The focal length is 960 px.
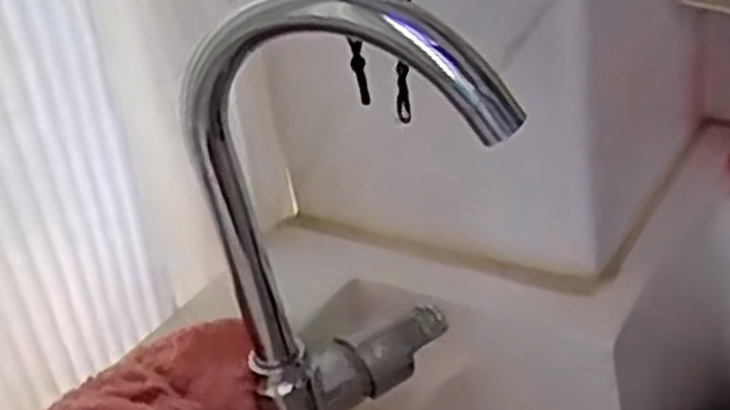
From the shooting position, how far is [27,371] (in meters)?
0.635

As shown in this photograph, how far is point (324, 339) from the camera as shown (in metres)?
0.731

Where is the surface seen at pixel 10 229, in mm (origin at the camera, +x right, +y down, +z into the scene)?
(-209, 14, 595)

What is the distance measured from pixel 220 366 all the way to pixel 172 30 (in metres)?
0.227

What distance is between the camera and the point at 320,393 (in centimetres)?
58.7

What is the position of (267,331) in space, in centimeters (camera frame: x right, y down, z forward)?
(-5.4, 7.1, 55.3)

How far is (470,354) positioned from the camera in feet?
2.131

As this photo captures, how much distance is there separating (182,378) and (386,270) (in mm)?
169

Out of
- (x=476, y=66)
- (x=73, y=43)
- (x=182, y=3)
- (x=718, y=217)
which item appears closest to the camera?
(x=476, y=66)

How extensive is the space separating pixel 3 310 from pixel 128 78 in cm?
18.1

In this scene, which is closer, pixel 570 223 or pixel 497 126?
pixel 497 126

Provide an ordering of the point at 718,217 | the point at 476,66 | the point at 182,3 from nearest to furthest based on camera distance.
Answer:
the point at 476,66 < the point at 182,3 < the point at 718,217

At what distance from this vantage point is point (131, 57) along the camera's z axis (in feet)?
2.246

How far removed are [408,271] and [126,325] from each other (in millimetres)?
198

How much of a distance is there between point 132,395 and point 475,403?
0.769 ft

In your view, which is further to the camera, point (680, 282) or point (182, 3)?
point (680, 282)

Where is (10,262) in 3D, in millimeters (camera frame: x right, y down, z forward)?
(-212, 34, 604)

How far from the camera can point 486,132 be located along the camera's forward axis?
16.31 inches

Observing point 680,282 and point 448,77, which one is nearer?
point 448,77

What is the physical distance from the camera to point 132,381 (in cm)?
56.3

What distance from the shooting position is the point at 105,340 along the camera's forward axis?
67.1cm

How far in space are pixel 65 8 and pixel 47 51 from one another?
0.086 feet

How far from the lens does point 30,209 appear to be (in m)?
0.594
